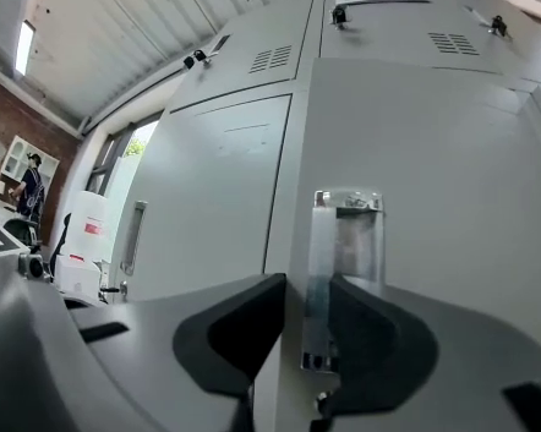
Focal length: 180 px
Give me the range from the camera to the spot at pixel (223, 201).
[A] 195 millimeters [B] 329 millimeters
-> [A]
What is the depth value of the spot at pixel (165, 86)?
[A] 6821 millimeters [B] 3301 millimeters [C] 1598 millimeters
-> [C]
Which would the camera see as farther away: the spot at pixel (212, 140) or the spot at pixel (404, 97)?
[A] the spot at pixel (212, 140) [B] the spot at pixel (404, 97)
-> [A]
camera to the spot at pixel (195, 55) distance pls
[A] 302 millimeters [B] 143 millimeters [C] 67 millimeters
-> [A]
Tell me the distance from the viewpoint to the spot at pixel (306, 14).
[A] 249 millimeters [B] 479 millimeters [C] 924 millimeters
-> [A]
